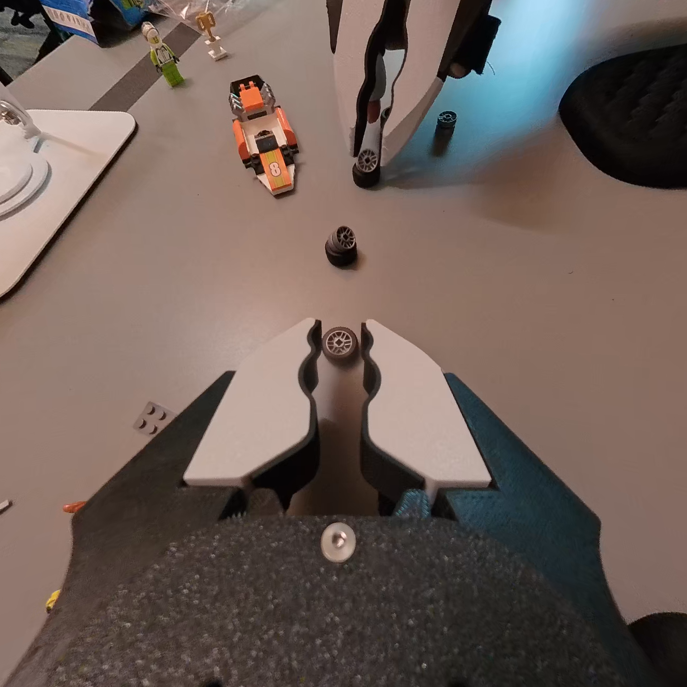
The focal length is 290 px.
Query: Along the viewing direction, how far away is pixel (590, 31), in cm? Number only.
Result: 27.1
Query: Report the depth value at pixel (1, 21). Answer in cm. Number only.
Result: 216.3
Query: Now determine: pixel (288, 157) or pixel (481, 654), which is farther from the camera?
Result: pixel (288, 157)
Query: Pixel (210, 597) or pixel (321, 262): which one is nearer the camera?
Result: pixel (210, 597)
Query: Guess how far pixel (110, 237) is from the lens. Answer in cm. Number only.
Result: 22.4
